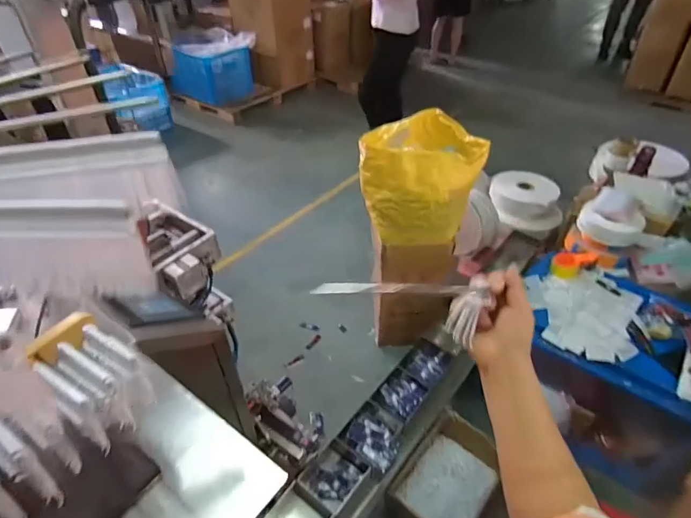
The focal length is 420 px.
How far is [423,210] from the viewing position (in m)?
1.41

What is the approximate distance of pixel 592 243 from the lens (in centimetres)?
158.8

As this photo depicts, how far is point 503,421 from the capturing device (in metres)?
0.44

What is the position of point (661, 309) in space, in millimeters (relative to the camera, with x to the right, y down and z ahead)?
(1023, 164, 1390)

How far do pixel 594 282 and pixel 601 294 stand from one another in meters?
0.06

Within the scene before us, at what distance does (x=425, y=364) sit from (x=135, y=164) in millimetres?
1135

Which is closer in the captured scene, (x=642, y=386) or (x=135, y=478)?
(x=135, y=478)

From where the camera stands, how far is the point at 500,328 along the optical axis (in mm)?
449

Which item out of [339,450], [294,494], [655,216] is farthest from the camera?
[655,216]

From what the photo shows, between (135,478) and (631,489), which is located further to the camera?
(631,489)

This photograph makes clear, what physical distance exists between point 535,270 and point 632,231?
1.156ft

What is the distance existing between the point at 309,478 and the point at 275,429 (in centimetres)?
16.3

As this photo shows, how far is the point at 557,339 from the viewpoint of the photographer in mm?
1321

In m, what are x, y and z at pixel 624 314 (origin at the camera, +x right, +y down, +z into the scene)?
(0.913, 0.183, 1.403)

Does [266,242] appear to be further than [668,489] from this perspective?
Yes

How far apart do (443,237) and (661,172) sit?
1713 mm

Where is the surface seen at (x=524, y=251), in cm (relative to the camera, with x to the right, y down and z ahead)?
(70.7, -2.9, 170.0)

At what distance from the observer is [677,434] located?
116.1cm

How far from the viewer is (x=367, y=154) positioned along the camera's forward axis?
1400 millimetres

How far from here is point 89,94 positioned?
673mm

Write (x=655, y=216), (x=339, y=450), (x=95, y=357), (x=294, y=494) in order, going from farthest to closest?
(x=655, y=216), (x=339, y=450), (x=294, y=494), (x=95, y=357)

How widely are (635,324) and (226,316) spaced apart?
1.29m

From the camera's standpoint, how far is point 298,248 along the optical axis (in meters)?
1.91
